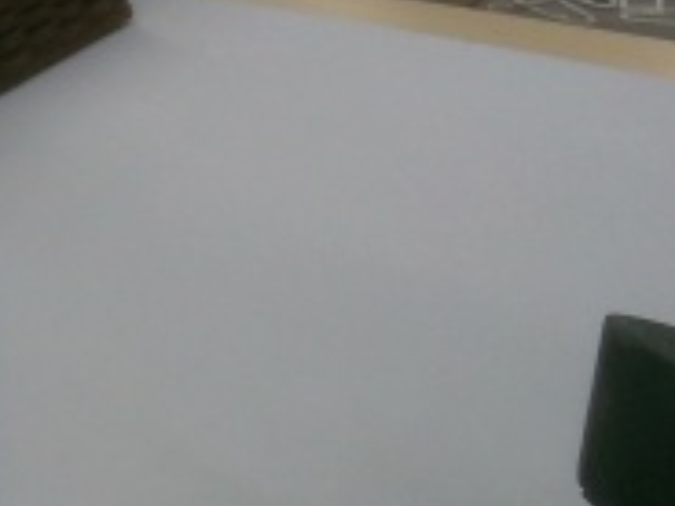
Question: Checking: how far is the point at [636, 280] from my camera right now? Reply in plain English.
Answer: Estimated at 303 mm.

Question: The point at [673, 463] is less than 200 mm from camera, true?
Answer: Yes.

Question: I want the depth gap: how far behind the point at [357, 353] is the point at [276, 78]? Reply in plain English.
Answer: The point at [276, 78] is 171 mm farther back.

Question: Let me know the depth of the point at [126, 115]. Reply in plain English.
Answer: About 415 mm from the camera.

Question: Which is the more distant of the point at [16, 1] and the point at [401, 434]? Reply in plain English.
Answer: I'd go with the point at [16, 1].

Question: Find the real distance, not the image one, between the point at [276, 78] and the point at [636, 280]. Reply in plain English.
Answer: About 225 mm.

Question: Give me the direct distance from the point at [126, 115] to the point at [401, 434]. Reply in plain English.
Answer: Roughly 249 mm in a straight line.

